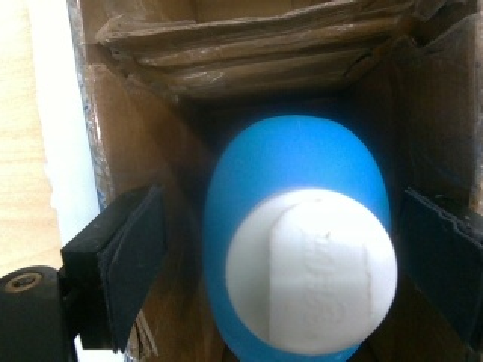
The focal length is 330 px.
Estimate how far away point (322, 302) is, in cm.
5.7
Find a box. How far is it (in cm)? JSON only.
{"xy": [408, 97], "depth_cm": 11.4}
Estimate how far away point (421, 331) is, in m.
0.10
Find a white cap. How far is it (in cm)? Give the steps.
Location: (310, 272)
Edges: (227, 272), (396, 272)
Apparent span = 396 - 227 = 169 px
Actual span ~ 2.7 cm
Distance = focal length * actual span / apparent span = 330 * 2.7 / 169 = 5.3 cm
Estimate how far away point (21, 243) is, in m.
0.29
